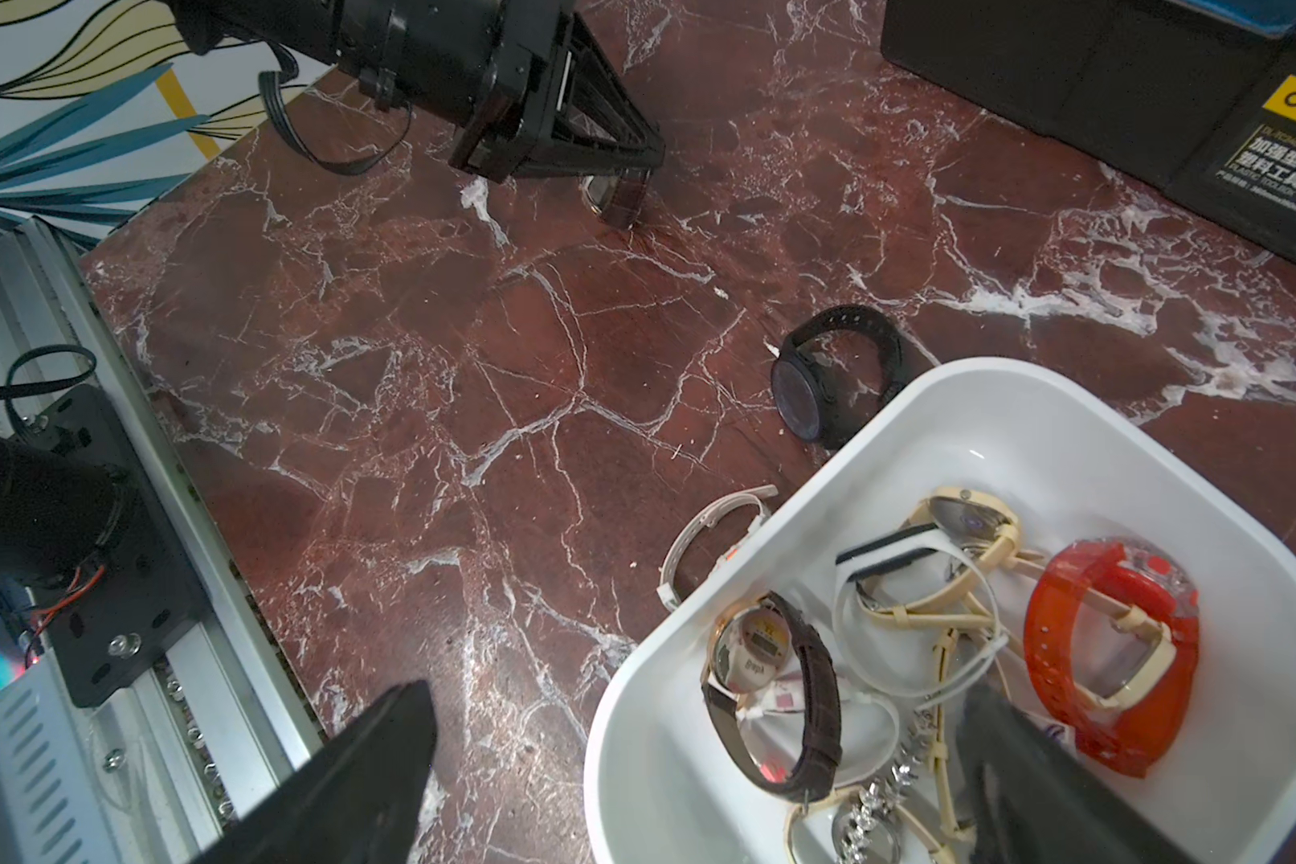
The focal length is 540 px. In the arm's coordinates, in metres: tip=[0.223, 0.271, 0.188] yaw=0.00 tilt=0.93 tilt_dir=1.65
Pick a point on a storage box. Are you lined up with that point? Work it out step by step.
Storage box: pixel (1037, 395)
Spot straight below the gripper: (725, 700)
Error right in the picture ≈ 0.135 m
Error up in the picture ≈ 0.109 m
Picture right, in the arm's axes = (cos(yaw), sin(yaw)) = (cos(0.00), sin(0.00)) = (1.000, 0.000)
Picture up, in the arm's axes = (-sin(yaw), cos(yaw)) = (0.000, 1.000)
Move = error right × picture right + error up × picture up = 0.135 × (1.000, 0.000) + 0.109 × (0.000, 1.000) = (0.135, 0.109) m
New position = tip + move = (0.223, 0.271) + (0.135, 0.109) = (0.358, 0.380) m
Distance to move = √(0.135² + 0.109²) = 0.174 m
Lined up (within 0.02 m)? 0.174 ≥ 0.02, so no
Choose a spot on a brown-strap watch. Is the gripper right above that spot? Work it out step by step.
Brown-strap watch: pixel (615, 198)
Spot straight below the gripper: (725, 700)
Error right in the picture ≈ -0.059 m
Error up in the picture ≈ 0.251 m
Picture right, in the arm's axes = (cos(yaw), sin(yaw)) = (cos(0.00), sin(0.00)) = (1.000, 0.000)
Picture up, in the arm's axes = (-sin(yaw), cos(yaw)) = (0.000, 1.000)
Move = error right × picture right + error up × picture up = -0.059 × (1.000, 0.000) + 0.251 × (0.000, 1.000) = (-0.059, 0.251) m
New position = tip + move = (0.223, 0.271) + (-0.059, 0.251) = (0.164, 0.522) m
Distance to move = √((-0.059)² + 0.251²) = 0.258 m
Lined up (within 0.02 m)? 0.258 ≥ 0.02, so no
